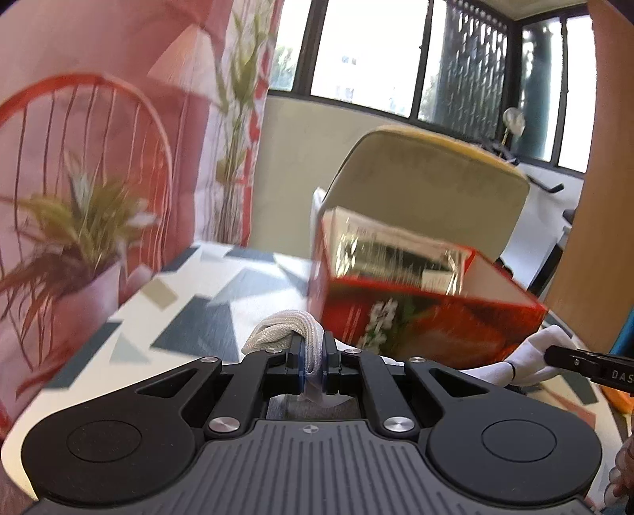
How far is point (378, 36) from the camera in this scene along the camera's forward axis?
4.817 ft

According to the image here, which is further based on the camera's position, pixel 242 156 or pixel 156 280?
pixel 242 156

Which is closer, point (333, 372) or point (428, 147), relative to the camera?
point (333, 372)

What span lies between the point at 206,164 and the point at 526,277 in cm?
138.0

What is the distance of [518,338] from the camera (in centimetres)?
31.8

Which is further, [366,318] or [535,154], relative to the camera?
[535,154]

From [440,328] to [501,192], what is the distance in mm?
389

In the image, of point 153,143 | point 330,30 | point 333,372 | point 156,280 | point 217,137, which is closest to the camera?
point 333,372

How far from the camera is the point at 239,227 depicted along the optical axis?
34.62 inches

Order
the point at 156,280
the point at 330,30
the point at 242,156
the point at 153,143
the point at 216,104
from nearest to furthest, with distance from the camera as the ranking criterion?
the point at 153,143, the point at 156,280, the point at 216,104, the point at 242,156, the point at 330,30

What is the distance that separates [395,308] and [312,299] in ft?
0.498

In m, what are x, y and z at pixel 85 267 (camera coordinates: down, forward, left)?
(-0.002, 0.290, 0.282)

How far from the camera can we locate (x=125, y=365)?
273 millimetres

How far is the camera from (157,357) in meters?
0.300

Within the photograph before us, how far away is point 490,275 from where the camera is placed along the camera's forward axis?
447 millimetres

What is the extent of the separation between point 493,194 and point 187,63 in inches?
24.51

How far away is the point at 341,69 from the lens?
5.127ft

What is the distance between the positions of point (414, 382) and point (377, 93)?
197.7 cm

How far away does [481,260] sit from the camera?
1.590 feet

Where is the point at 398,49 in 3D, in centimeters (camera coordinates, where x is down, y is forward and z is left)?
(-145.1, 150.9, -56.8)

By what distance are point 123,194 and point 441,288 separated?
1.682 ft

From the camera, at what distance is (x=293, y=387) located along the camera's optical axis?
9.7cm

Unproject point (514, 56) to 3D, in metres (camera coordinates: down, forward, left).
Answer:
(-1.645, 1.434, -1.560)
